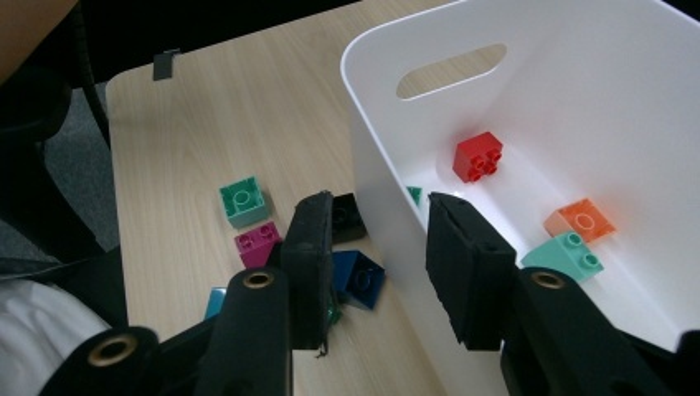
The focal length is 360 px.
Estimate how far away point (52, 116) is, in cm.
31.0
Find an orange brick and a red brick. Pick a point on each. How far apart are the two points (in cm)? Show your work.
Orange brick: pixel (578, 220), depth ≈ 26.3 cm
Red brick: pixel (477, 154), depth ≈ 28.5 cm
Difference in the image plane ≈ 8.4 cm
Depth difference = 28.5 - 26.3 = 2.2 cm
Distance = √(difference in the image plane² + depth difference²) = √(8.4² + 2.2²) = 8.7 cm
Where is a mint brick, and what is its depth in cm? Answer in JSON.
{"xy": [568, 253], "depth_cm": 23.8}
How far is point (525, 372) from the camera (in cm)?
6.7
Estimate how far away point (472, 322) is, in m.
0.076
